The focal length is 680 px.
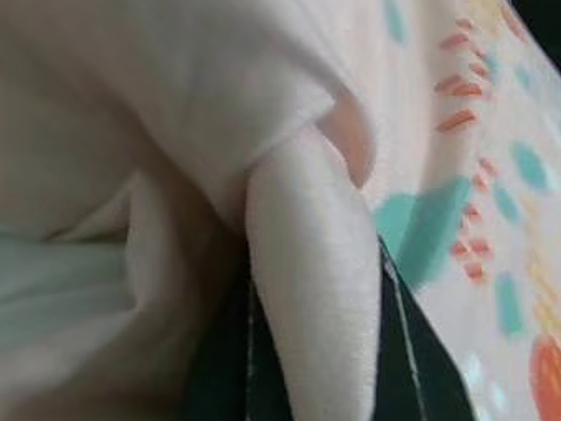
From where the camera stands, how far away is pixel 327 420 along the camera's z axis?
67 mm

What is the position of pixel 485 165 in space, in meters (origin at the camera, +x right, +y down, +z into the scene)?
(0.048, -0.011, 0.158)

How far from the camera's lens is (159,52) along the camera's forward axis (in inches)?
3.13

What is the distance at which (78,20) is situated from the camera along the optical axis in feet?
0.27

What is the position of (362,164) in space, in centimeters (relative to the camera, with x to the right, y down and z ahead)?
(1.1, -0.6, 9.2)

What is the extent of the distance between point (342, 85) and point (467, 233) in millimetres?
68

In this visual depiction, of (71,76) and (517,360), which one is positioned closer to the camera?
(71,76)

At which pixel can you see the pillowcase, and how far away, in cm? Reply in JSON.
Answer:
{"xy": [315, 261], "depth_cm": 7.1}

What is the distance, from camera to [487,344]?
0.13 metres

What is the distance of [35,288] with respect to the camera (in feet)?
0.29

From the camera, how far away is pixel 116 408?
8.0cm

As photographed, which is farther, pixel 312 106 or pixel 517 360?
pixel 517 360

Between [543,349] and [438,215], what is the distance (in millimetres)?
43

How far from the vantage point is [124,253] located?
8.7 cm

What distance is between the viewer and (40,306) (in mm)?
85

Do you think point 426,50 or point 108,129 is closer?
point 108,129

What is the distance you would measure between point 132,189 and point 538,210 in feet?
0.40

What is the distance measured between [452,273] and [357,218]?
62 mm
